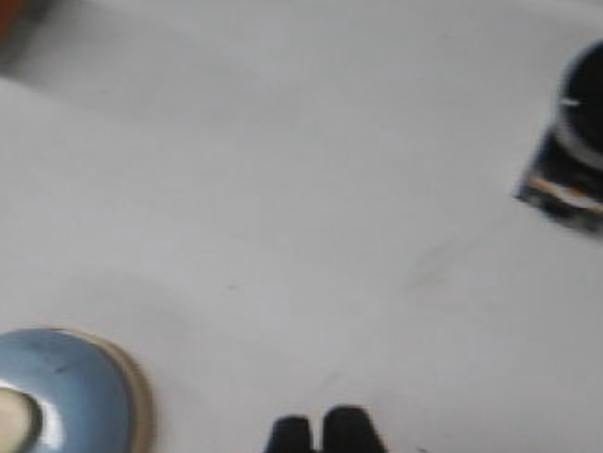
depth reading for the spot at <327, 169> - 301 mm
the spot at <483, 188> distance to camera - 296 mm
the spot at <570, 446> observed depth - 275 mm
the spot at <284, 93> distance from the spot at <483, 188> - 74 mm
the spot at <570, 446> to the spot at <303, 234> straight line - 105 mm
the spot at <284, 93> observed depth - 309 mm
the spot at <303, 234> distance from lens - 296 mm
